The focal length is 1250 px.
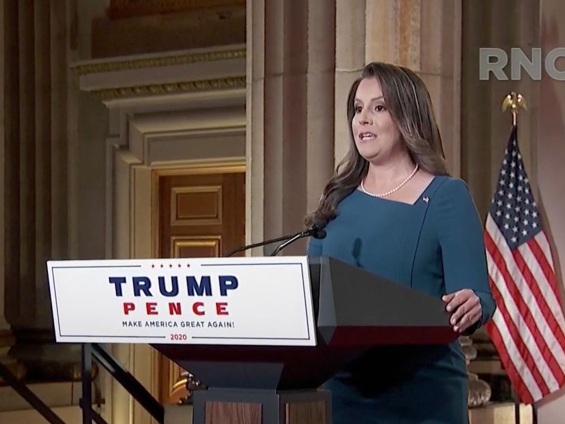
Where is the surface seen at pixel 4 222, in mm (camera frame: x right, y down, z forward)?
(-2259, 86, 10137)

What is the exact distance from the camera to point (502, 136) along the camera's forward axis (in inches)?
333

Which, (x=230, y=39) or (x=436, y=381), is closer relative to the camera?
(x=436, y=381)

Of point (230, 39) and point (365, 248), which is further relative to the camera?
point (230, 39)

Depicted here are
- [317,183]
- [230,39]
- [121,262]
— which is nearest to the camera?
[121,262]

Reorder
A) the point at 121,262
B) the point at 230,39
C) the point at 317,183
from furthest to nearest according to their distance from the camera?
the point at 230,39
the point at 317,183
the point at 121,262

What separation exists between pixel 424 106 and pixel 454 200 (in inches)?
8.5

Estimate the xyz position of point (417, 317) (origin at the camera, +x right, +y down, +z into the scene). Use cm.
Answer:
(26, 20, 241)

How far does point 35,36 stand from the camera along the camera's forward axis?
10342mm

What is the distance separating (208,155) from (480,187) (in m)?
2.52

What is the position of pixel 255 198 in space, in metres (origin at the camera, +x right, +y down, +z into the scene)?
(-0.15, -0.07, 6.80)

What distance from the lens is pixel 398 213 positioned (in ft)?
8.88

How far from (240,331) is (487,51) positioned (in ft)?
21.5

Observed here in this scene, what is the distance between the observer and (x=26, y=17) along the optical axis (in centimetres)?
1030

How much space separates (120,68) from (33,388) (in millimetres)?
2694

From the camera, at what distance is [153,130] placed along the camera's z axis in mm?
10304

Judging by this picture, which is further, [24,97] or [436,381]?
[24,97]

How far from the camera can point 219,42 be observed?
31.6 feet

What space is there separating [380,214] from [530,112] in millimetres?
5960

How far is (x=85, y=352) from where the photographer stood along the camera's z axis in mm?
6889

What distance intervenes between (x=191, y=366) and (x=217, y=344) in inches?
7.1

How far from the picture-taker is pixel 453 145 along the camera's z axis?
6.55m

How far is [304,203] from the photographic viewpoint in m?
6.62
